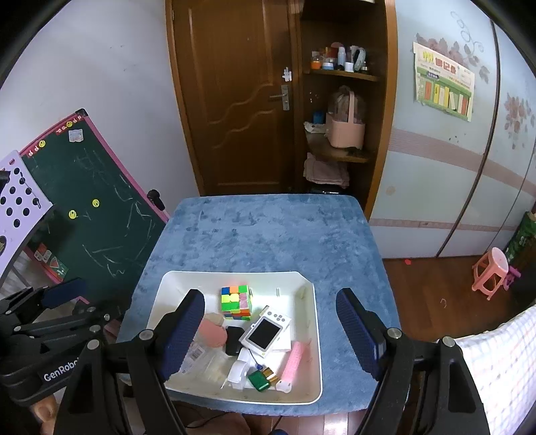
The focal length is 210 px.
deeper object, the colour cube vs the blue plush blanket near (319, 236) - The blue plush blanket.
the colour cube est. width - 5.8 cm.
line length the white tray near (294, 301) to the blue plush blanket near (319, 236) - 21.3 cm.
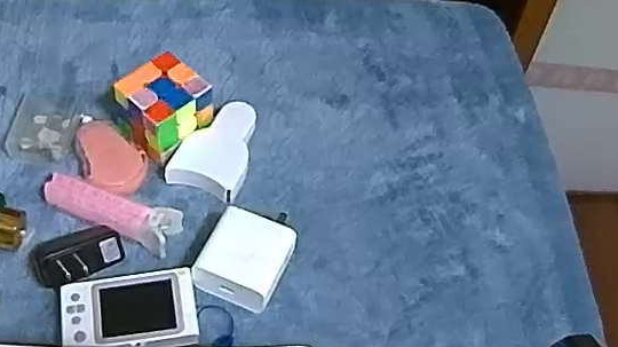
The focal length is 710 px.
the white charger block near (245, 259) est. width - 5.3 cm.
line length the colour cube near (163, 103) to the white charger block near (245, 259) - 13.0 cm.
